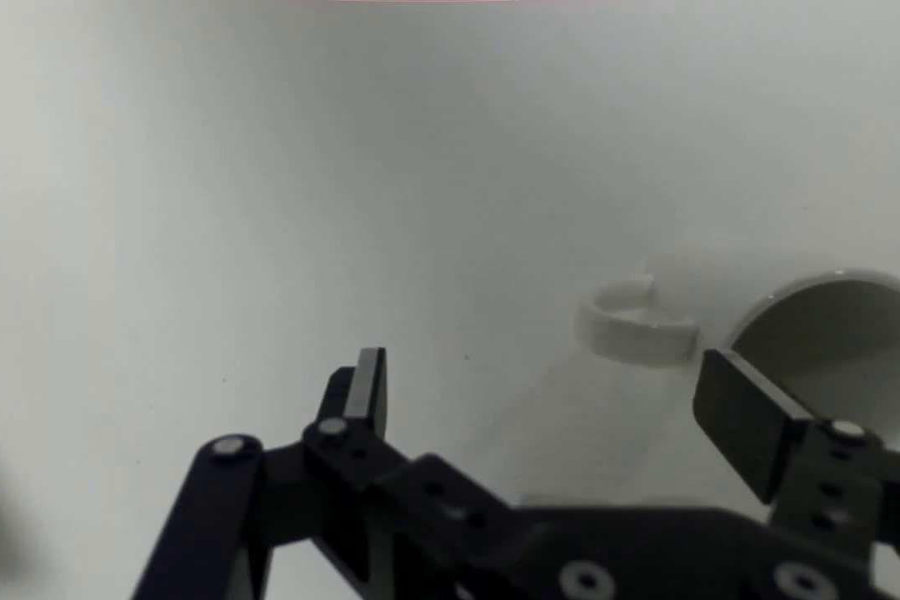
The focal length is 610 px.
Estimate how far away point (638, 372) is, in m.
0.304
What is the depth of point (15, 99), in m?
0.272
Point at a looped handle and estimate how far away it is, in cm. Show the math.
Pixel: (639, 344)
Endpoints: (631, 364), (646, 275)
Span in the image = √((646 − 631)² + (364 − 275)²) = 90 px
Physical span ≈ 4.4 cm
Distance from the camera = focal length × physical span / span in the image = 610 × 4.4 / 90 = 29.8 cm
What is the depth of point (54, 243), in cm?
29.2
